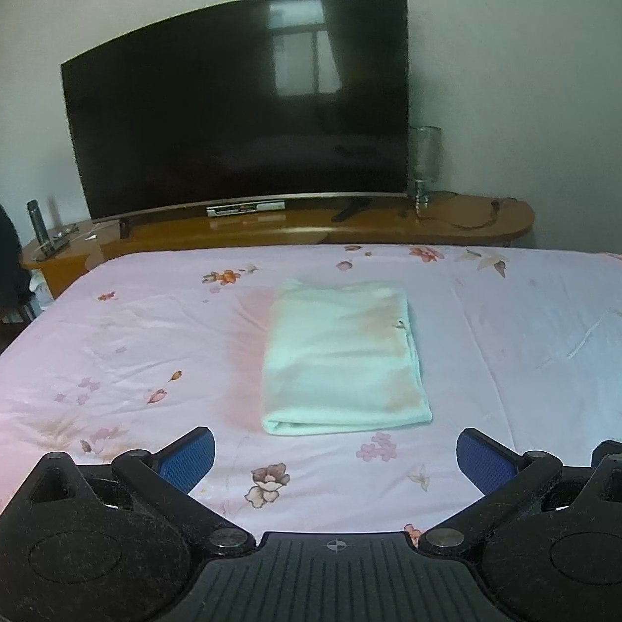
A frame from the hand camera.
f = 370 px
1. What's the minimum gripper opening that fits around the pale mint-white cloth at pixel [343, 358]? Reply in plain English.
Approximately 0.183 meters.
2. Which of the pale mint-white cloth at pixel [343, 358] and the large dark television at pixel [238, 109] is the camera farther from? Reply in plain English.
The large dark television, I'd say.
3. Which of the pink flowered bedsheet at pixel [535, 337] and the long wooden cabinet at pixel [317, 223] is at the front, depth-wise? Reply in plain English.
That's the pink flowered bedsheet.
4. Tell me how far it is between the long wooden cabinet at pixel [317, 223] and the pink flowered bedsheet at pixel [535, 337]. Reply in plain English.
They're about 0.748 meters apart.
